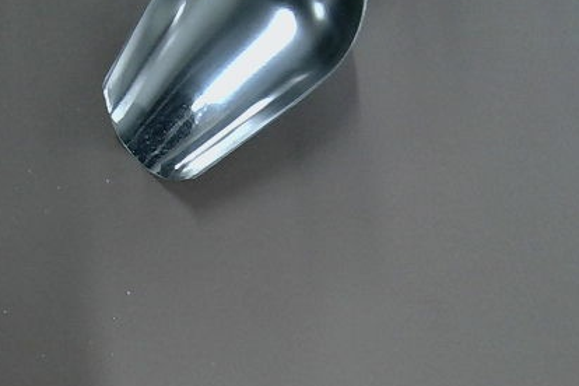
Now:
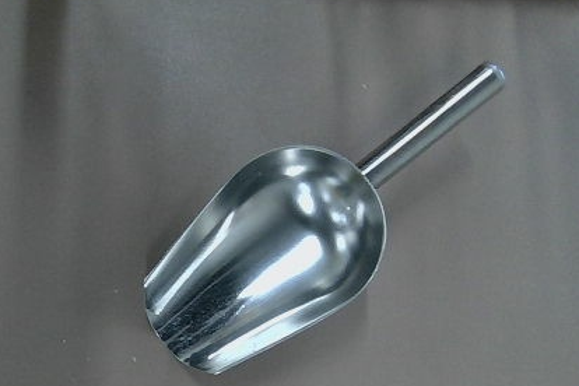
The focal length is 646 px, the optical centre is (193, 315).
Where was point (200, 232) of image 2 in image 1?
[157, 23]
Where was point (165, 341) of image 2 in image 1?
[137, 156]
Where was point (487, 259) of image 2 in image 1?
[490, 18]
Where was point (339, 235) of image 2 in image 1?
[316, 1]
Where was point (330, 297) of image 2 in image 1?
[311, 74]
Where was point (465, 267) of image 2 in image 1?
[465, 31]
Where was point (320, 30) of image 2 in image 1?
out of view
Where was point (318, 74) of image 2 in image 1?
out of view
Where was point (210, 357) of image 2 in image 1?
[184, 163]
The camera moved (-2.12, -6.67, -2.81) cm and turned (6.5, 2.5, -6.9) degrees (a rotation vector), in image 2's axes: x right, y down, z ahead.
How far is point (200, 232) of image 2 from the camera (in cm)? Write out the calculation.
Same point in image 1: (157, 23)
Lens distortion: small
Without the rotation = (157, 23) rotated by (-6.5, -2.5, 6.9) degrees = (161, 103)
Parallax in y = 103 - 232 = -129 px
Pixels from centre = 103 - 315 = -212 px
Depth = (focal length * move down - pixels from centre * move ahead) / parallax = (646 * (-6.67) - (-212) * (-2.81)) / (-129) = (-4308.82 - 595.72) / (-129) = -4904.54 / (-129) = 38.0 cm
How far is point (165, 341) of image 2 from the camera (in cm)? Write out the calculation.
Same point in image 1: (137, 156)
Lens distortion: small
Without the rotation = (137, 156) rotated by (-6.5, -2.5, 6.9) degrees = (125, 224)
Parallax in y = 224 - 341 = -117 px
Pixels from centre = 224 - 315 = -91 px
Depth = (focal length * move down - pixels from centre * move ahead) / parallax = (646 * (-6.67) - (-91) * (-2.81)) / (-117) = (-4308.82 - 255.71) / (-117) = -4564.53 / (-117) = 39.0 cm
